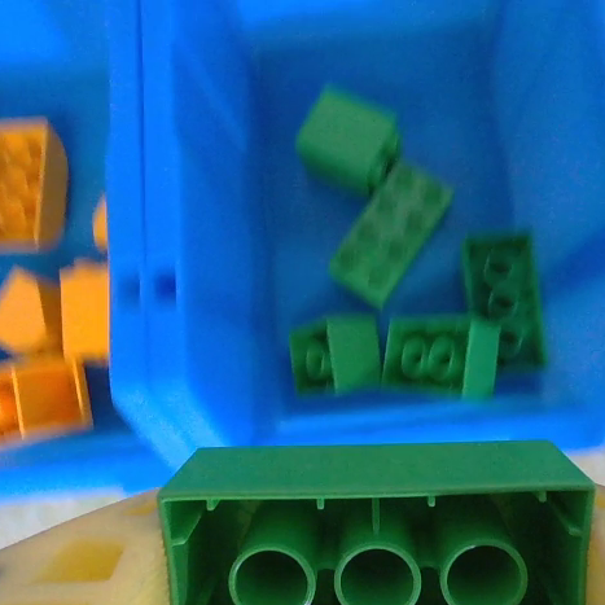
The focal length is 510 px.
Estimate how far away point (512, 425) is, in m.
0.190
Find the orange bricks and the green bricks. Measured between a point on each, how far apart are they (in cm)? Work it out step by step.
Orange bricks: at (18, 182), depth ≈ 25.3 cm
Green bricks: at (395, 233), depth ≈ 23.7 cm
Gap across the image ≈ 19.2 cm
Depth gap = 25.3 − 23.7 = 1.6 cm
Straight-line distance = √(gap across the image² + depth gap²) = √(19.2² + 1.6²) = 19.3 cm
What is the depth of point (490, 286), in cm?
23.1
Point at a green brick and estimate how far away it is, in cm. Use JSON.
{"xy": [376, 525], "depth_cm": 7.2}
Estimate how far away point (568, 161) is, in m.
0.188
